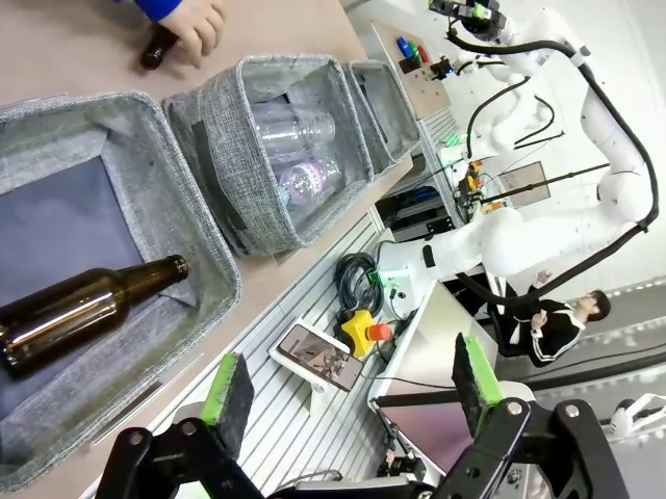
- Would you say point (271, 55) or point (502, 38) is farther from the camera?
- point (502, 38)
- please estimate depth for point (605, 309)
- 229.1 centimeters
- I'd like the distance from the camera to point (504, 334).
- 262.0 centimeters
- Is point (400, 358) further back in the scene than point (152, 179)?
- yes
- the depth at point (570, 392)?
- 260.9 centimeters
